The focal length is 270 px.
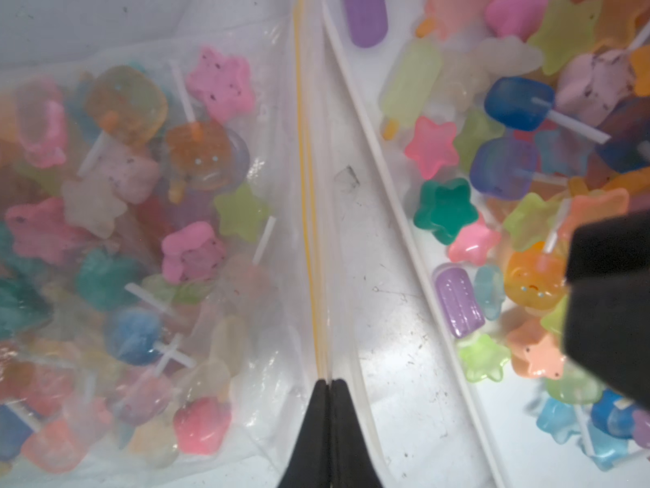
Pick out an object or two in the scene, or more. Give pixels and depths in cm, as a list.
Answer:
- bag (118,252): 10.5 cm
- tray (399,210): 10.7 cm

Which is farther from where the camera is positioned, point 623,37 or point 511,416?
point 511,416

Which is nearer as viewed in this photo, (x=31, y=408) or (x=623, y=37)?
(x=623, y=37)

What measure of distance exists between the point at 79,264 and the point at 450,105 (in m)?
0.151

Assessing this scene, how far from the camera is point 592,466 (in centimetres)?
12.9

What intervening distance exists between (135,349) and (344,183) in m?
0.104

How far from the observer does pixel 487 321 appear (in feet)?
0.383

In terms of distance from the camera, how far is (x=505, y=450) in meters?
0.129

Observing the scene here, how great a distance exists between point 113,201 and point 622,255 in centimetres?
15.2

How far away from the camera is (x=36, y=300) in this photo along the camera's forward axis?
0.107m

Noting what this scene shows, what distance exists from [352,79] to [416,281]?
82 millimetres

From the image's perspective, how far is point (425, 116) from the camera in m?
0.105

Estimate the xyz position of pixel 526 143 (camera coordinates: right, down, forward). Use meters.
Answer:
(0.073, -0.034, 0.096)

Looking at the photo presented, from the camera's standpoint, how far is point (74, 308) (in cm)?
10.8

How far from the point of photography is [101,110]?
102 millimetres

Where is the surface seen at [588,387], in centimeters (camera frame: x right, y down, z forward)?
(11.3, 5.7, 11.4)

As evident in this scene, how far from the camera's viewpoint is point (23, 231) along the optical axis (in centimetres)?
10.2
